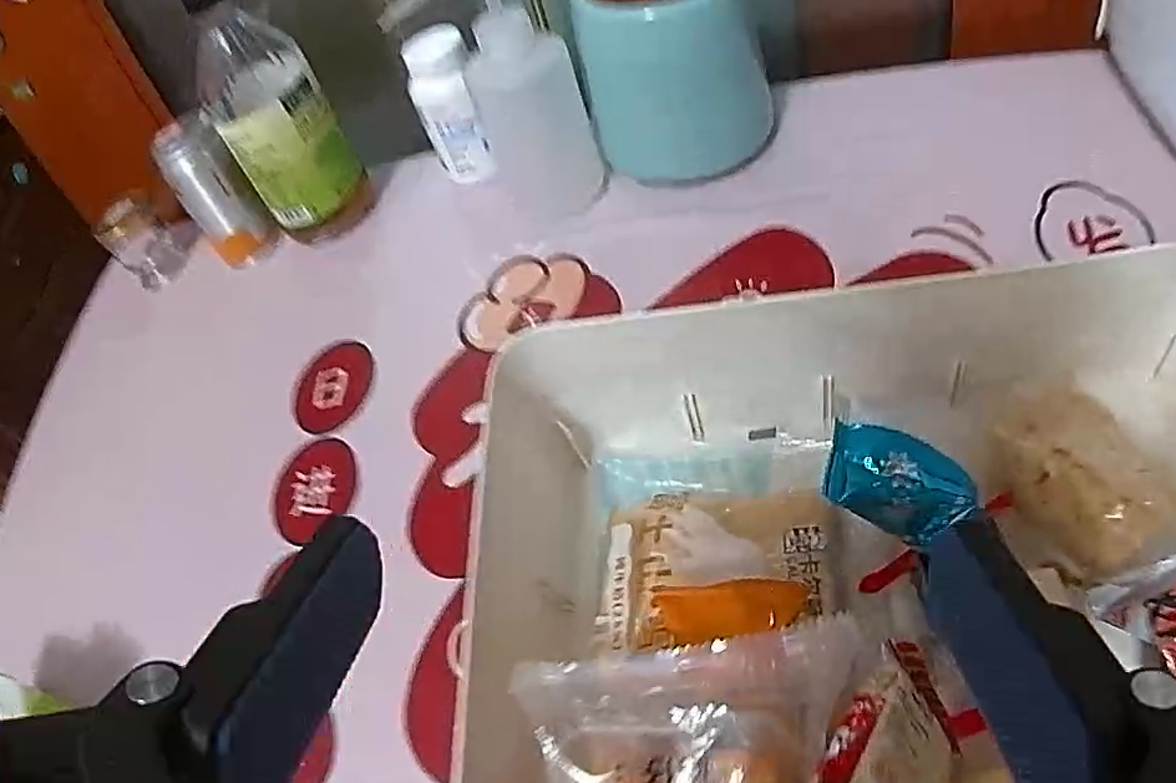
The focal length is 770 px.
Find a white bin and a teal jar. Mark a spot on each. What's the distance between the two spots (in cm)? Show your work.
White bin: at (528, 426), depth ~ 29.7 cm
Teal jar: at (669, 56), depth ~ 39.0 cm
Difference in the image plane ~ 19.1 cm
Depth difference = 39.0 - 29.7 = 9.3 cm
Distance = sqrt(difference in the image plane**2 + depth difference**2) = sqrt(19.1**2 + 9.3**2) = 21.2 cm
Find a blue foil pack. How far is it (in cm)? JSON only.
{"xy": [893, 479], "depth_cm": 25.4}
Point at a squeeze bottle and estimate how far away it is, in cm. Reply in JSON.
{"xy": [528, 102], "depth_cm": 40.7}
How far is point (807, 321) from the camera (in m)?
0.286
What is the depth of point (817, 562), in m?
0.272
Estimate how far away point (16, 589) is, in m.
0.357
